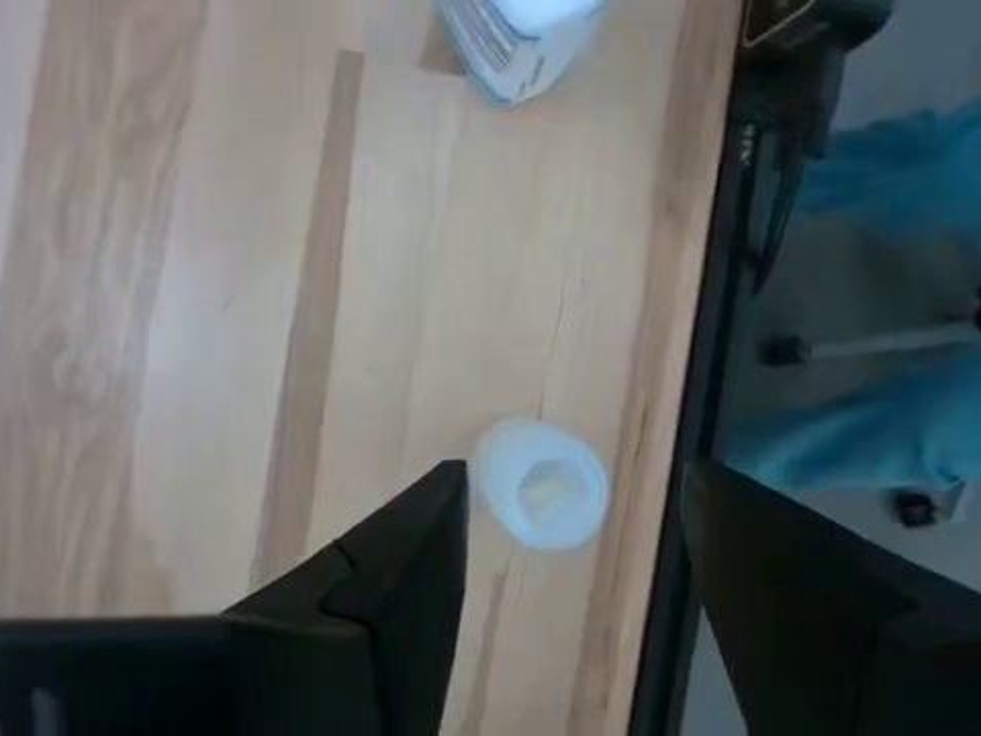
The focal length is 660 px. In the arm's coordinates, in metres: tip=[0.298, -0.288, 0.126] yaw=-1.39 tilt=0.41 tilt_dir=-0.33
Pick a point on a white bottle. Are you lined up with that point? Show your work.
White bottle: pixel (520, 39)
Spot straight below the gripper: (470, 431)
Error right in the image ≈ 0.007 m
Error up in the image ≈ 0.114 m
Image right, in the arm's axes = (cos(yaw), sin(yaw)) = (cos(-1.39), sin(-1.39)) = (0.180, -0.984)
Image up, in the arm's axes = (-sin(yaw), cos(yaw)) = (0.984, 0.180)
Move = error right × image right + error up × image up = 0.007 × (0.180, -0.984) + 0.114 × (0.984, 0.180) = (0.113, 0.014) m
Target = tip + move = (0.298, -0.288) + (0.113, 0.014) = (0.411, -0.274) m
Distance to move = √(0.113² + 0.014²) = 0.114 m
Lined up (within 0.02 m)? 0.114 ≥ 0.02, so no
